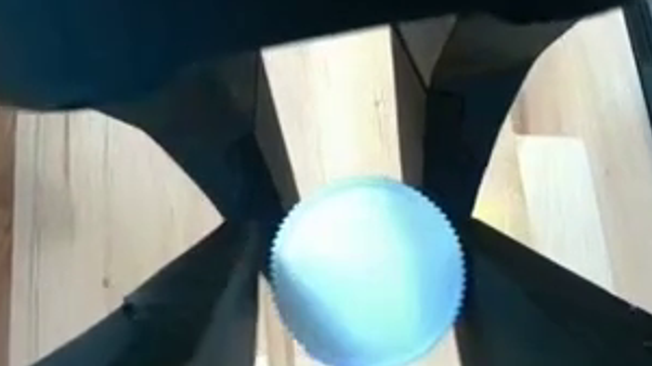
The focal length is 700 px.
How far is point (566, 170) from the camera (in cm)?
34.2
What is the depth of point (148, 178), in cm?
26.1
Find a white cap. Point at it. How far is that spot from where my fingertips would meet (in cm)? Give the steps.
Where the fingertips would meet: at (366, 252), depth ≈ 11.0 cm
White cap: at (367, 245), depth ≈ 8.8 cm
Ahead = object depth - fingertip depth = 8.8 - 11.0 = -2.2 cm
Right of the fingertips ≈ -0.2 cm
Down from the fingertips ≈ -0.4 cm
Total distance = √(ahead² + right² + down²) = √((-2.2)² + (-0.2)² + (-0.4)²) = 2.2 cm
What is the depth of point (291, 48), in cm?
30.3
